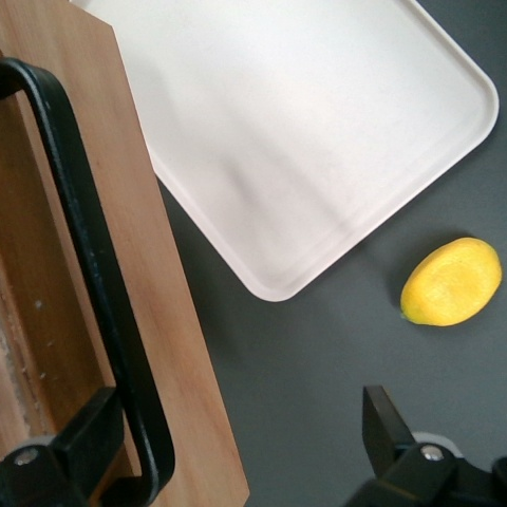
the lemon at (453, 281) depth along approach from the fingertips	0.16 metres
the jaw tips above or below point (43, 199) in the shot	below
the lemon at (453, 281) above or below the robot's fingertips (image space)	above
